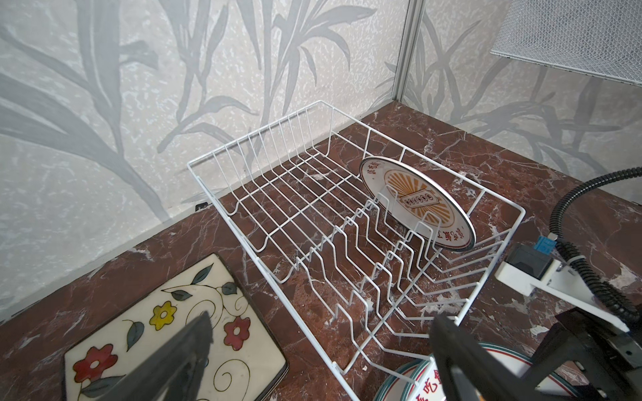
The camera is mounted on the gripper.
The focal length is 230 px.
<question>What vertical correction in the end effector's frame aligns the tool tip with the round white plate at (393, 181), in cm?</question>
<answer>down: 4.1</answer>
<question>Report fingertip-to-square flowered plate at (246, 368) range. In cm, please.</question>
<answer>25.1</answer>
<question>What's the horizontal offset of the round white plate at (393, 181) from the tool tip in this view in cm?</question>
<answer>right: 11.3</answer>
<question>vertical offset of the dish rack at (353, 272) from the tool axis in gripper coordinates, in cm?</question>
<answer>down: 19.2</answer>
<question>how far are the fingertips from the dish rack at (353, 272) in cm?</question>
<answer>30.9</answer>
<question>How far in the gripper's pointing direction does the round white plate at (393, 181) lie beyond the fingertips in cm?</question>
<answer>24.9</answer>
